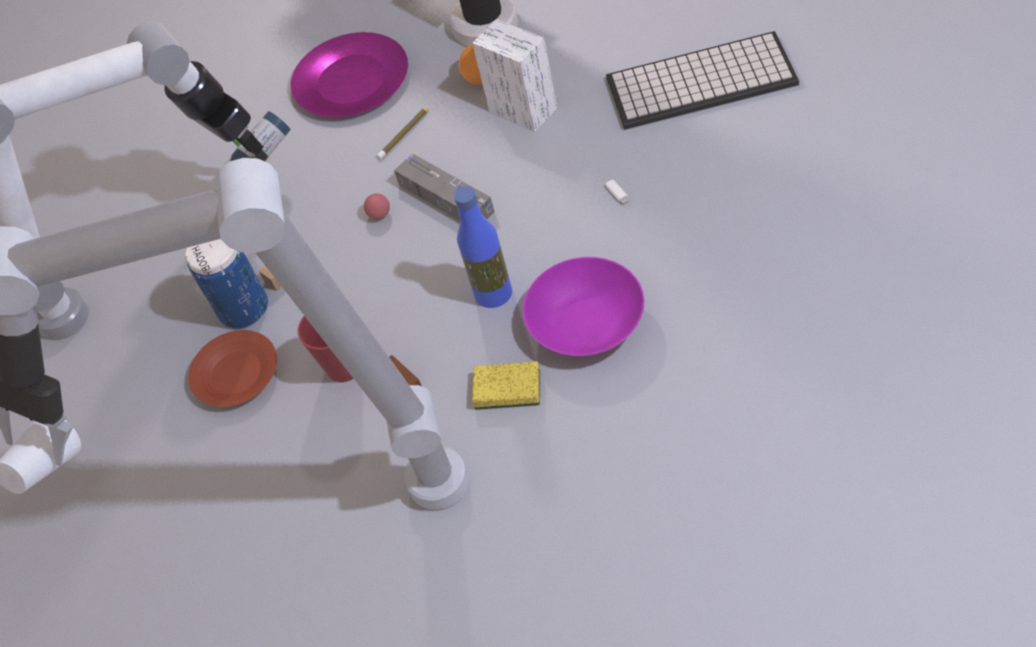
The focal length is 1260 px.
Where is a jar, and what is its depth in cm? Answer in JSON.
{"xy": [227, 283], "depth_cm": 190.0}
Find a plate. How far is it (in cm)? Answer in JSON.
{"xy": [232, 368], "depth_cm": 194.3}
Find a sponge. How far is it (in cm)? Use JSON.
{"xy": [506, 385], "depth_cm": 181.8}
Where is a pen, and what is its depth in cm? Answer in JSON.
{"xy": [402, 133], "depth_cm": 217.6}
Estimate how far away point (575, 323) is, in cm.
188.8
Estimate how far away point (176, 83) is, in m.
1.862
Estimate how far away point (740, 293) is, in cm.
187.6
